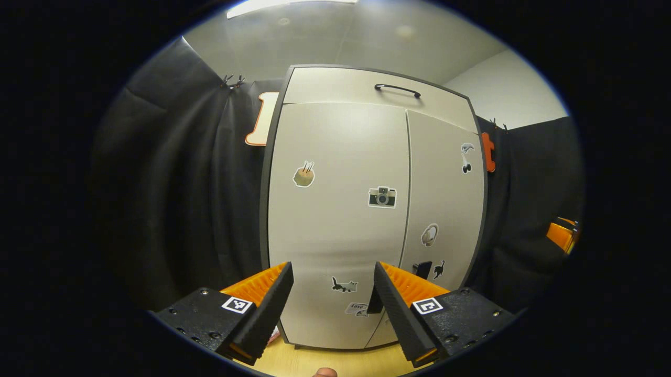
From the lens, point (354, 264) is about 279 mm away.
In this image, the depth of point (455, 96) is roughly 310 mm.
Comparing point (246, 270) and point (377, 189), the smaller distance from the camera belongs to point (377, 189).
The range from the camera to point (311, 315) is 279 mm.
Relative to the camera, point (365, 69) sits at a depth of 310 mm.
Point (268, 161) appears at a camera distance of 284 mm.
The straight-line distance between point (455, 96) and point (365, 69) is 275 mm.
